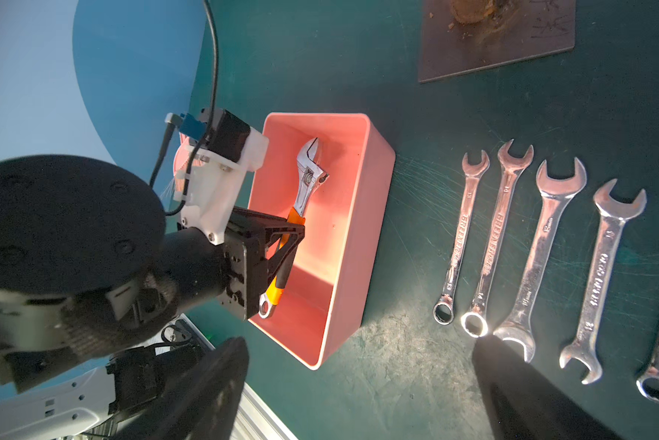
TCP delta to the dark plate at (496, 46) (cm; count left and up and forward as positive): -14.1, +12.0, +24.0
